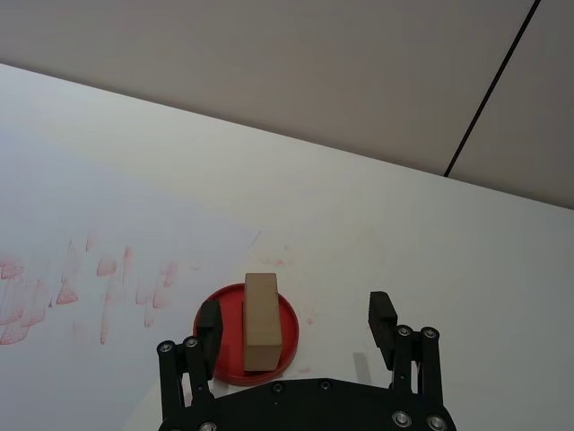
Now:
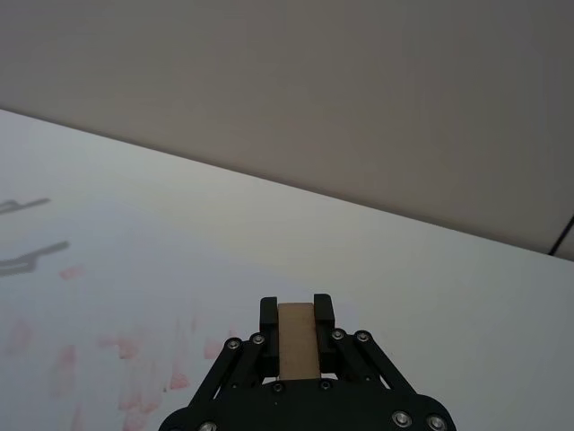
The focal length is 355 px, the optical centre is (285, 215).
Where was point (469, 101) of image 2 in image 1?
[371, 18]
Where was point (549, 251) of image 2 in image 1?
[444, 172]
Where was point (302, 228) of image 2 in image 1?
[212, 153]
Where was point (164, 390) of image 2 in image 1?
[49, 305]
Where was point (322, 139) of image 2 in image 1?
[232, 61]
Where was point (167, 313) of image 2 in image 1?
[57, 235]
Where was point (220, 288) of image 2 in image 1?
[119, 210]
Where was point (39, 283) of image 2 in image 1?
out of view
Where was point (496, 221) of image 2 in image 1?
[399, 145]
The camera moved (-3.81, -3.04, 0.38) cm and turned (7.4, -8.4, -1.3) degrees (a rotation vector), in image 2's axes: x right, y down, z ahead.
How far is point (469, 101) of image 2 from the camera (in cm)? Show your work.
Match in image 1: (371, 18)
Lens distortion: small
With the camera's turn undone = (371, 18) rotated by (-7.4, 8.4, 1.3) degrees = (425, 69)
Shift in x = 425 - 469 = -44 px
Pixels from centre = 425 - 285 = 140 px
Depth = (focal length · move right - pixels from centre · move ahead) / shift = (355 · (-3.81) - 140 · 0.38) / (-44) = (-1352.55 - 53.2) / (-44) = -1405.75 / (-44) = 31.9 cm
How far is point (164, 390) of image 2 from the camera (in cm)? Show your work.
Match in image 1: (49, 305)
Lens distortion: small
With the camera's turn undone = (49, 305) rotated by (-7.4, 8.4, 1.3) degrees = (108, 341)
Shift in x = 108 - 164 = -56 px
Pixels from centre = 108 - 285 = -177 px
Depth = (focal length · move right - pixels from centre · move ahead) / shift = (355 · (-3.81) - (-177) · 0.38) / (-56) = (-1352.55 - (-67.26)) / (-56) = -1285.29 / (-56) = 23.0 cm
